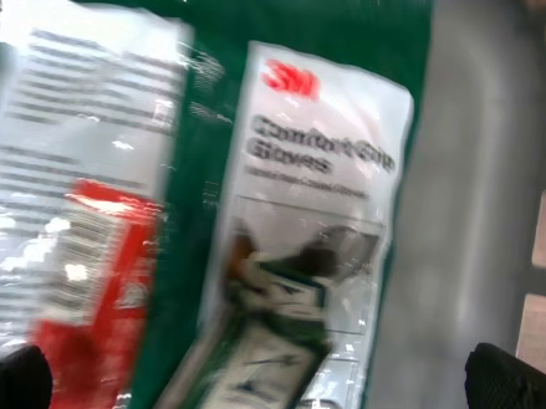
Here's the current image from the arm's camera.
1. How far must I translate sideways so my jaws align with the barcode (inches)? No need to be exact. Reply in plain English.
Approximately 2 inches left.
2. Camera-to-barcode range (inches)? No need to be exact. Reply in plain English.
Approximately 5 inches.
